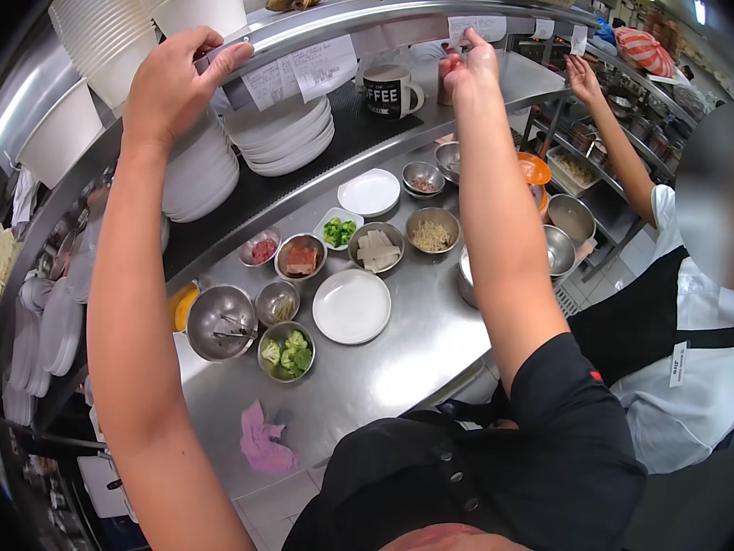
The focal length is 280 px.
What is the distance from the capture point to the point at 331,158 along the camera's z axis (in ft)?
1.44

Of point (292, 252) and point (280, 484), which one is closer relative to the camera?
point (280, 484)

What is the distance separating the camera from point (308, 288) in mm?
931

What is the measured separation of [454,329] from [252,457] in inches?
27.39

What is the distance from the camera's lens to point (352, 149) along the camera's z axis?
0.44m

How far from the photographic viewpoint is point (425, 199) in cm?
99.9

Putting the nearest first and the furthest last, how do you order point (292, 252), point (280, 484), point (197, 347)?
point (280, 484), point (197, 347), point (292, 252)

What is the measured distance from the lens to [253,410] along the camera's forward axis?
0.72 meters

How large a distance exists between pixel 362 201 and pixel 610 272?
7.074 feet

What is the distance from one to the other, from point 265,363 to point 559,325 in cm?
77.5

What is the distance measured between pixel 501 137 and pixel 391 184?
2.411 ft

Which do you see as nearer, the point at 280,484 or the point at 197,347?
the point at 280,484

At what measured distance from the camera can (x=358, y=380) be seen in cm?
74.4

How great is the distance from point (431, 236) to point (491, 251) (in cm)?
61.1

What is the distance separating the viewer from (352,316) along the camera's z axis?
2.524 ft

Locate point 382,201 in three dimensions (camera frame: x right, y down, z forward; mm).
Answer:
(52, -265, 987)

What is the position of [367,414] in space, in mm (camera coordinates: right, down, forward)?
(-3, 380, 704)

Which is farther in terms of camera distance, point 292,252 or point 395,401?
point 292,252

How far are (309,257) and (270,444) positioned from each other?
579 mm

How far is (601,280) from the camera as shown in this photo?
5.407ft

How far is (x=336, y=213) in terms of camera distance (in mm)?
979

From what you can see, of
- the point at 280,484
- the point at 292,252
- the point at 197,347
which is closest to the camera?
the point at 280,484

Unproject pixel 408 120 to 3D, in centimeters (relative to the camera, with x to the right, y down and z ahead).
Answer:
(7.4, -28.7, 46.3)
